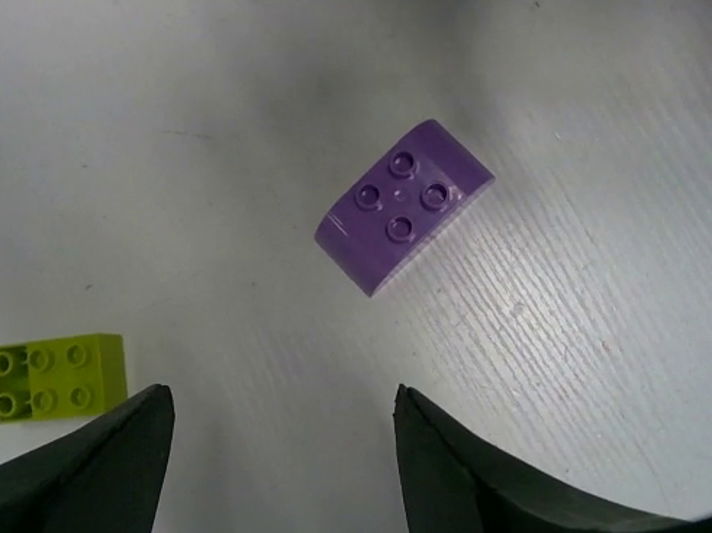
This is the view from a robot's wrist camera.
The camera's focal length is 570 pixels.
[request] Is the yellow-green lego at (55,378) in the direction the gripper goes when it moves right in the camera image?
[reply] no
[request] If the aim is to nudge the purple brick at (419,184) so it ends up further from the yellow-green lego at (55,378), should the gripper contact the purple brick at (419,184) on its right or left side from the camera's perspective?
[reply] left
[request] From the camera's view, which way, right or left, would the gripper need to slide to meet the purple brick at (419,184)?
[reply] right
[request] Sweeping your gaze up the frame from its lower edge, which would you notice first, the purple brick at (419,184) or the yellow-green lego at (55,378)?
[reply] the yellow-green lego
